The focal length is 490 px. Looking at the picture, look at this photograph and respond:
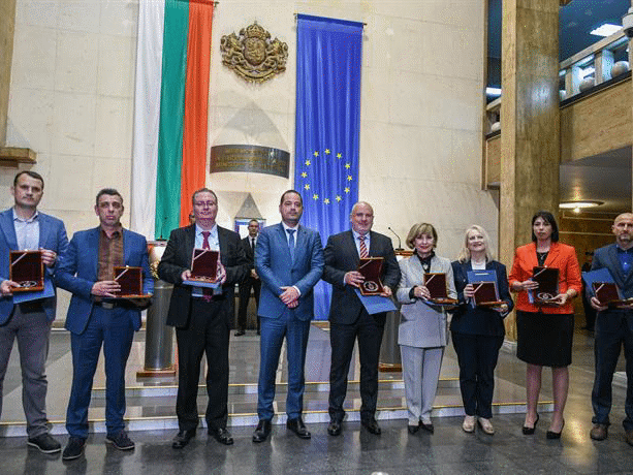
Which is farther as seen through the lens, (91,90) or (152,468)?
(91,90)

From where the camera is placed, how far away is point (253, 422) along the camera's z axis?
12.1 ft

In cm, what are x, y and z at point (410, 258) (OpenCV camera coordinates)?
(70, 16, 366)

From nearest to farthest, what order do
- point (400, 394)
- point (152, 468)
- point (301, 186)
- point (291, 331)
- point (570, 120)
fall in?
point (152, 468)
point (291, 331)
point (400, 394)
point (570, 120)
point (301, 186)

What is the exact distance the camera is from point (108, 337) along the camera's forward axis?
308 centimetres

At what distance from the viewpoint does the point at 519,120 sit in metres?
7.17

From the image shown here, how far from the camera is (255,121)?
27.9 feet

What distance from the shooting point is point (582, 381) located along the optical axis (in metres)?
5.42

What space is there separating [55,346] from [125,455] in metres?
4.11

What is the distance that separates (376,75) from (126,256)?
7089mm

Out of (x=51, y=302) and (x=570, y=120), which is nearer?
(x=51, y=302)

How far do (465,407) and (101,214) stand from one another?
2.85 metres

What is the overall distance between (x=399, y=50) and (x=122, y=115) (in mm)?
5076

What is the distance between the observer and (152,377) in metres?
4.61

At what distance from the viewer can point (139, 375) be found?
181 inches

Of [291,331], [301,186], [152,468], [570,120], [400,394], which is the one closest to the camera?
[152,468]

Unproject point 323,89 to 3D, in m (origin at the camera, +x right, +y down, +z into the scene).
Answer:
(0.13, -2.62, 8.72)

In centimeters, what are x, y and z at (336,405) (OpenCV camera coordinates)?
(14, 119, 350)

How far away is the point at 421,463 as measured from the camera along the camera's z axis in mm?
3032

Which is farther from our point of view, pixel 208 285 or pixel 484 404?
pixel 484 404

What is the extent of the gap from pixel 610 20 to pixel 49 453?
11.6m

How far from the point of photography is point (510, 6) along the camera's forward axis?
7.41 meters

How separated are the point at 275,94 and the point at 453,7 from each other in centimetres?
398
